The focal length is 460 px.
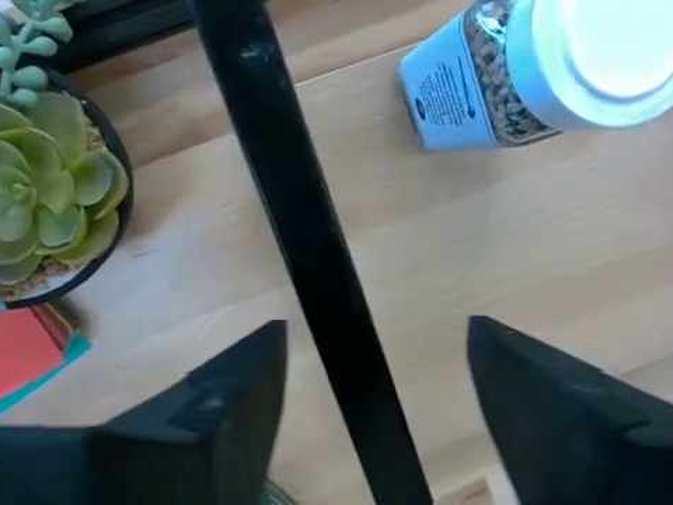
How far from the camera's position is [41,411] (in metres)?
0.251

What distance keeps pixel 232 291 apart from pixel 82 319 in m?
0.082

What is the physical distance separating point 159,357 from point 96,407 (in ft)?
0.155

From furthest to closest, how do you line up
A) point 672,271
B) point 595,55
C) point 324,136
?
point 672,271 > point 324,136 > point 595,55

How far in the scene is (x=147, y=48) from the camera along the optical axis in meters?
0.223

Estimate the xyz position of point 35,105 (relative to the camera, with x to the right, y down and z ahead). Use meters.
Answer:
(-0.108, -0.053, 0.161)

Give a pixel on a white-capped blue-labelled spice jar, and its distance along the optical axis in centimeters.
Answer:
(553,70), 10.2 centimeters

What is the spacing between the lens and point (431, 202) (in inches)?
8.36

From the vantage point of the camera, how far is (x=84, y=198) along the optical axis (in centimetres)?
16.4

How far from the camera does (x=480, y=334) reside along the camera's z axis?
96 millimetres

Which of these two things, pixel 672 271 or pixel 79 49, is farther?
pixel 672 271

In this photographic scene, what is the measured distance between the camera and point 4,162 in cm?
15.3

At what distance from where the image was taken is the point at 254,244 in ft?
0.817

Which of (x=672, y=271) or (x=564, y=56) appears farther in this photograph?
(x=672, y=271)

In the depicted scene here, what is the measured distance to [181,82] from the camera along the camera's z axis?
22.8 cm

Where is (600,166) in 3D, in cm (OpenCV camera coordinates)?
(12.8, -4.2, 22.1)

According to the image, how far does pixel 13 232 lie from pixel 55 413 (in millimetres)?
143

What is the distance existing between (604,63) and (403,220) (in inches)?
4.65
